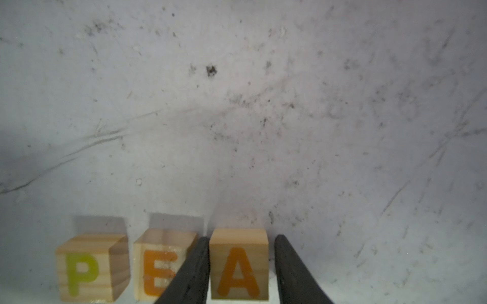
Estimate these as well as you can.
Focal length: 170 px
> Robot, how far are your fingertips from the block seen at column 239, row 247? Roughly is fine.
8 millimeters
